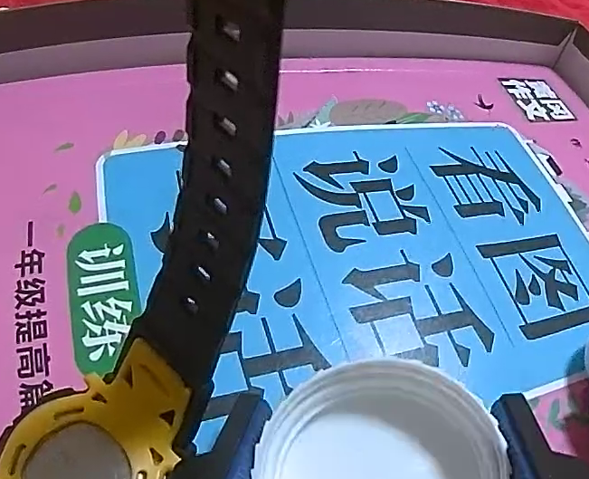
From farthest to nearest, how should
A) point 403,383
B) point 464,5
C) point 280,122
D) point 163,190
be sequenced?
point 464,5 > point 280,122 > point 163,190 > point 403,383

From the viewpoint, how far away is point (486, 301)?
0.163 meters

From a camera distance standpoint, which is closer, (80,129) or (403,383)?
(403,383)

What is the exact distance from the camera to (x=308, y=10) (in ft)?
0.723

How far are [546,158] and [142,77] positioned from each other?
169mm

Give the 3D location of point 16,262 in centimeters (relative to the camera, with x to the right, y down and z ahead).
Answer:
(-8.2, 0.6, 14.9)

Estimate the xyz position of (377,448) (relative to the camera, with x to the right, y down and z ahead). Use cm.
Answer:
(1.6, 4.3, 10.8)

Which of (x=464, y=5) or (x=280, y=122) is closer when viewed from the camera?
(x=280, y=122)

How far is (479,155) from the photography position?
0.685 feet

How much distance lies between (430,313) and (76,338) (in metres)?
0.100

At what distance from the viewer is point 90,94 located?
0.649 ft

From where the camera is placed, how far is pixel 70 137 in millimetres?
183

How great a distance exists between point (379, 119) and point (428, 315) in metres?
0.089

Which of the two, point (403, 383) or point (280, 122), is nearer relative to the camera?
point (403, 383)

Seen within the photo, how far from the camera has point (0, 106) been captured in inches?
7.38

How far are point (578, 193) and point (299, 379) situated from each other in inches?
5.65

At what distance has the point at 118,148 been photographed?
0.599 ft

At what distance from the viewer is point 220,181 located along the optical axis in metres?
0.083

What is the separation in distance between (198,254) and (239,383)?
0.178ft

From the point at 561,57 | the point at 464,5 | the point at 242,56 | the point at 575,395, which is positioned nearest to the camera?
the point at 242,56

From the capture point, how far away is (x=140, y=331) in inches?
4.31

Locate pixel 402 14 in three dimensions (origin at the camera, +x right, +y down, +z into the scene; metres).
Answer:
(0.046, -0.102, 0.233)

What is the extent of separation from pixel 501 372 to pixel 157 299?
0.326 feet
